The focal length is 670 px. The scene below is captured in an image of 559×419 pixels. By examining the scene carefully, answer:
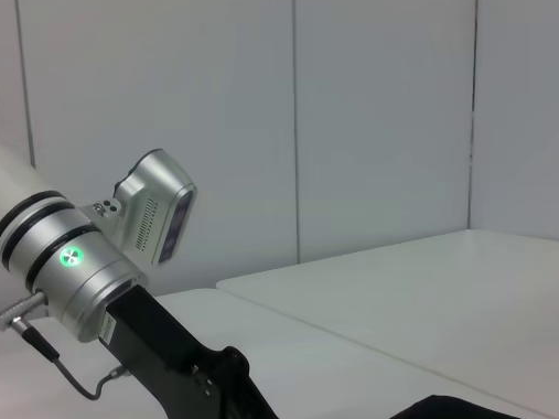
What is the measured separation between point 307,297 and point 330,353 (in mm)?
204

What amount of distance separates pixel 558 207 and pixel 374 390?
684mm

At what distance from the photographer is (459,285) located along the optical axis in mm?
898

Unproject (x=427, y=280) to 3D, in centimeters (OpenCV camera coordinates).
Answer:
(20.4, 9.9, 92.9)

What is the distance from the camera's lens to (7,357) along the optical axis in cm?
67.8

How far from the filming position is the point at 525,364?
0.623m

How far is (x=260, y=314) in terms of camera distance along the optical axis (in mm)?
797

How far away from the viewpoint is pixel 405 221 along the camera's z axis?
46.17 inches

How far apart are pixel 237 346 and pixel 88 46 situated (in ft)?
1.406

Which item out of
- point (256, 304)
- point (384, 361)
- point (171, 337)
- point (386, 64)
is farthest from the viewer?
point (386, 64)

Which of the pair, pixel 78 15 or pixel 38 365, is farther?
pixel 78 15

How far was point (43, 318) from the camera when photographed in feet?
2.788

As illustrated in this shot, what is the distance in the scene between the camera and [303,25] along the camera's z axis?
1.007 meters

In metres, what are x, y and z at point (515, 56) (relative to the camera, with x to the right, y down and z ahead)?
(0.395, -0.256, 1.140)

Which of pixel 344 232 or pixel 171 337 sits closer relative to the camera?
pixel 171 337

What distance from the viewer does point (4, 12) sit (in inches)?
31.14

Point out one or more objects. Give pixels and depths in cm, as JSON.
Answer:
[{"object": "pale panelled wall", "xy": [383, 96], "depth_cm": 110.7}]

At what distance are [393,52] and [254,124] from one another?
0.933 feet
